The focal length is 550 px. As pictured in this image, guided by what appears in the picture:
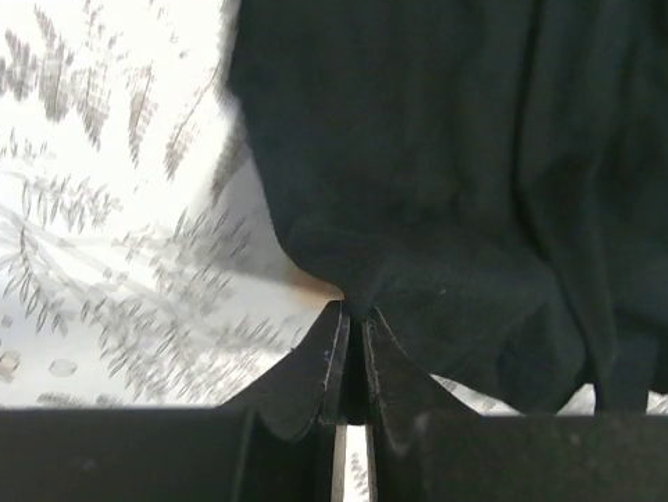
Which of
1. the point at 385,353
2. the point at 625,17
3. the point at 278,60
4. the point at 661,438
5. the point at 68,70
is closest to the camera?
the point at 661,438

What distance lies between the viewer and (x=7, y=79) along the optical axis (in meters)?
0.173

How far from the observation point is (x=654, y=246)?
0.831ft

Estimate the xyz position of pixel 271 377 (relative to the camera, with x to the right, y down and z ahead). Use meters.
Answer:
(-0.011, 0.022, 0.094)

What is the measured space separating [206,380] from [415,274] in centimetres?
9.3

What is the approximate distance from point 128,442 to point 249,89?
0.187m

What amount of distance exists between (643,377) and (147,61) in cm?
25.3

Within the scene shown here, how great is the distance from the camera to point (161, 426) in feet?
0.110

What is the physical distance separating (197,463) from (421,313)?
196 mm

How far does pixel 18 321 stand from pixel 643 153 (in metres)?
0.291

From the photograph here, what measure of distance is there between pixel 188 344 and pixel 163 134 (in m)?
0.079

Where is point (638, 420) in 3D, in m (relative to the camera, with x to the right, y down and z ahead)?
(0.019, 0.010, 0.033)

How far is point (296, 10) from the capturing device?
20.4 centimetres

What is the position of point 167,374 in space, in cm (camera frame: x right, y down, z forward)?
(-6.3, 4.7, 21.0)

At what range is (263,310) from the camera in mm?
222

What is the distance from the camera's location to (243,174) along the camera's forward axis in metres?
0.210

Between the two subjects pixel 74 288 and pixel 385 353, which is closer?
pixel 385 353

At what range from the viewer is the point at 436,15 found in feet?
0.754

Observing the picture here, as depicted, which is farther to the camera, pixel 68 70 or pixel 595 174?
pixel 595 174

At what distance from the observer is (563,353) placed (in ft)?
0.784

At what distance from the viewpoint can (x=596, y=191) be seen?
26.8 centimetres

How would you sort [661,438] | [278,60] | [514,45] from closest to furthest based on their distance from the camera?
[661,438]
[278,60]
[514,45]

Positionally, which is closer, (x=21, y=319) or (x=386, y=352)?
(x=386, y=352)
